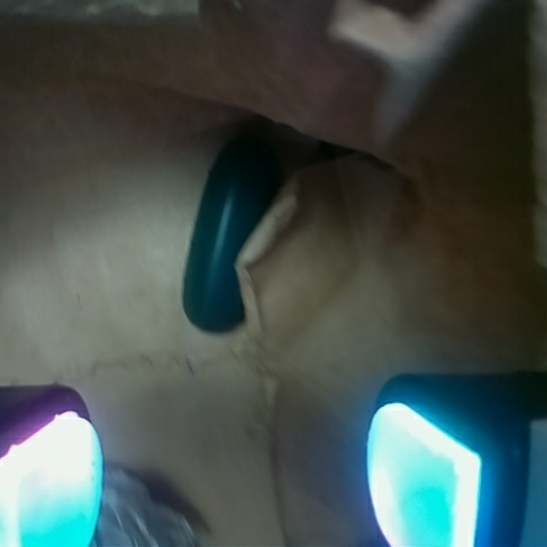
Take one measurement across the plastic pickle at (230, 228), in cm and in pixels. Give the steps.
Physical size ≈ 7.3 cm
Opposite edges: (202, 328), (256, 136)
Size in the image = √((256 - 202)² + (328 - 136)²) = 199 px
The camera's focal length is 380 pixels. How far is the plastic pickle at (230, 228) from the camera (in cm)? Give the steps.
Depth = focal length × physical size / size in the image = 380 × 7.3 / 199 = 13.9 cm
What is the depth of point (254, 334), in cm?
14.3
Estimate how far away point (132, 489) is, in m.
0.141
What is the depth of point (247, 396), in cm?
14.6
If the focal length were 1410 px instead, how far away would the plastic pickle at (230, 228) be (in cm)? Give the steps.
Depth = focal length × physical size / size in the image = 1410 × 7.3 / 199 = 51.7 cm
